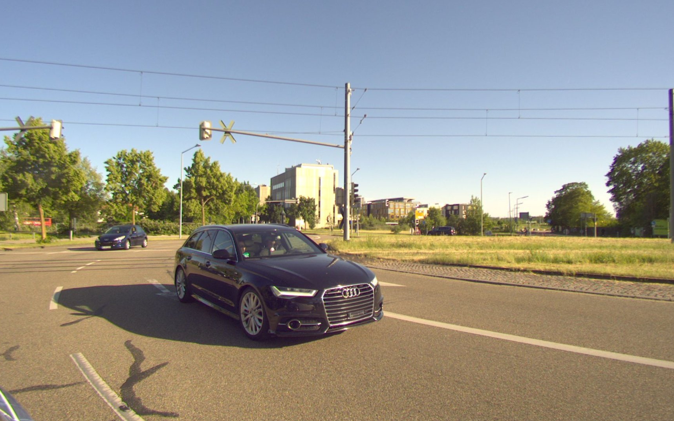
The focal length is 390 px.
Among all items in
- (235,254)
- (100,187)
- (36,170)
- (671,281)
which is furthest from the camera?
(100,187)

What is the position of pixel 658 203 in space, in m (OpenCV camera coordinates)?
(55.95, -1.20, 71.25)

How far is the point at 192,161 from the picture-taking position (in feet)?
155

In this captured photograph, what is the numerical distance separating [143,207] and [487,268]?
3534 centimetres

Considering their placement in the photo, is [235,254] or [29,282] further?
[29,282]

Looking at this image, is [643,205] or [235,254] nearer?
[235,254]

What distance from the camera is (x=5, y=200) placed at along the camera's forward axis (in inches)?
925

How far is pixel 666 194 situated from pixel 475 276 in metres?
77.6

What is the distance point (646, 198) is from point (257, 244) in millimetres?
85246

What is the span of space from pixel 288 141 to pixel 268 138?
109cm

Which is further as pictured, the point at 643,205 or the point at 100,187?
the point at 643,205

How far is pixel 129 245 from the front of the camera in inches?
914

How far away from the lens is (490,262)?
12.0 metres

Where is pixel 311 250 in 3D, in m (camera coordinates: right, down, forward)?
(-0.43, 0.65, 6.55)

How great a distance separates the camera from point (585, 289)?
8162 millimetres

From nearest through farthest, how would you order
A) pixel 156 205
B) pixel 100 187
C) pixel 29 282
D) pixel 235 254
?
pixel 235 254
pixel 29 282
pixel 156 205
pixel 100 187

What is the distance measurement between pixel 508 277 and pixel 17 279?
508 inches

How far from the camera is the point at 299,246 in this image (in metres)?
6.82

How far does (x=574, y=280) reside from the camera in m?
9.09

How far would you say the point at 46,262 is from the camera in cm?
1621

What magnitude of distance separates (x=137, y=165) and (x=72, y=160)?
1102 centimetres

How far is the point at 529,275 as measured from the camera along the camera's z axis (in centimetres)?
976

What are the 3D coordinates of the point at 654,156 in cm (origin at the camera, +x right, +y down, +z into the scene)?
(6327, -1045, 8151)
